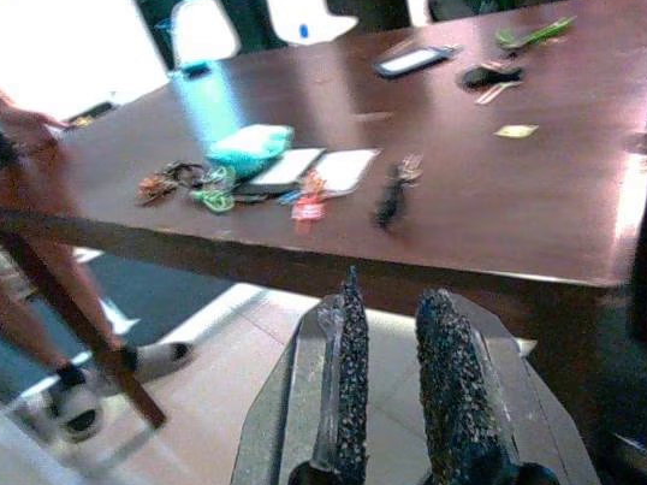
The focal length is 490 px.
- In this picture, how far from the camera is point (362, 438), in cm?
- I'd say 7 cm.
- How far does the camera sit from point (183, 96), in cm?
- Its depth is about 104 cm.
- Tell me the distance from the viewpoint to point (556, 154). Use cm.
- That's 39 cm.
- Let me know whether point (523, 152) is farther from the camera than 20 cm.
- yes
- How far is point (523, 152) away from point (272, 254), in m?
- Somewhere around 0.23 m.
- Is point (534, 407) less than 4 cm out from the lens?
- no
